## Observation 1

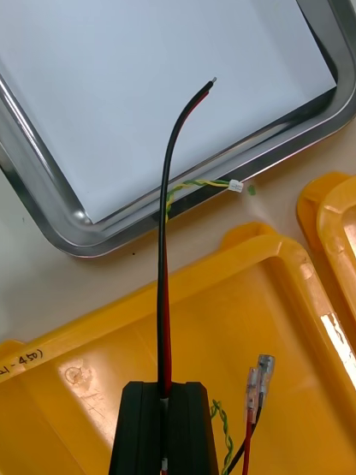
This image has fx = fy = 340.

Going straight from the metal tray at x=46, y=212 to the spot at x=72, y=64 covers 11 centimeters.
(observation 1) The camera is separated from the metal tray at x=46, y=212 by 25 centimeters.
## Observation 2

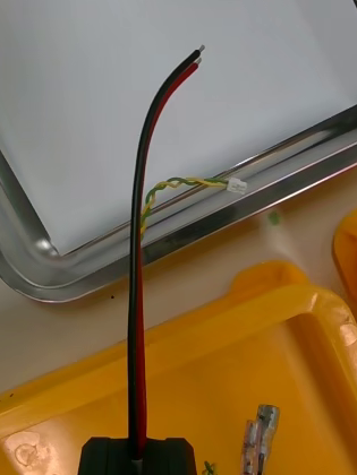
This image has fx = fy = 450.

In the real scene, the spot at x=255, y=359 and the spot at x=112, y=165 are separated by 15 centimeters, point to point.
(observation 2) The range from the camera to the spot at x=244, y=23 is 24 centimeters.
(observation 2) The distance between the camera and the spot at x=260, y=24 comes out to 24 centimeters.
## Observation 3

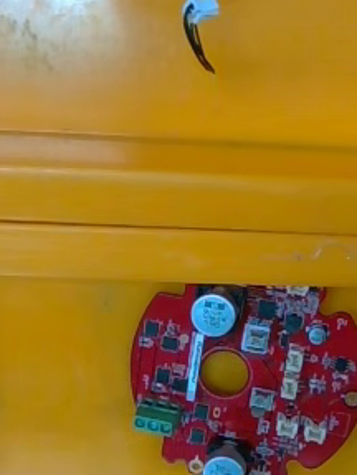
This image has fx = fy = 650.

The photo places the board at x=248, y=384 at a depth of 24 centimeters.
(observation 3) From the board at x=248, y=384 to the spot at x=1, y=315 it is 10 centimeters.
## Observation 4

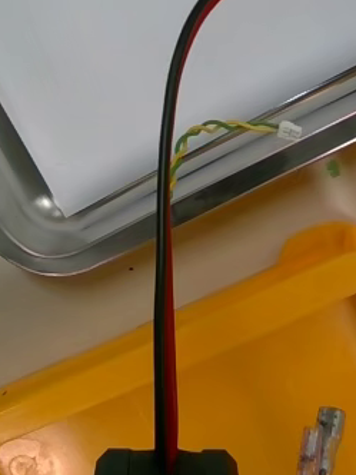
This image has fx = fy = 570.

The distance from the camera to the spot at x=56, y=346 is 31 centimeters.
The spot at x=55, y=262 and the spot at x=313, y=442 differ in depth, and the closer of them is the spot at x=55, y=262.
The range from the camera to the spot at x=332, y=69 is 25 centimeters.
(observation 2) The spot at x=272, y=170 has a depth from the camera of 25 centimeters.
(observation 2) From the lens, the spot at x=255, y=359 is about 29 centimeters away.
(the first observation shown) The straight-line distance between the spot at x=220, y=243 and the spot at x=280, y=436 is 20 centimeters.
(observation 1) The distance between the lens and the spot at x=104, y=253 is 26 centimeters.
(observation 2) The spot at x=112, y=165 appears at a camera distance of 26 centimeters.
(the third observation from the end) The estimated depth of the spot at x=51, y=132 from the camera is 26 centimeters.
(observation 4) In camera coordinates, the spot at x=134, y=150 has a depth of 27 centimeters.
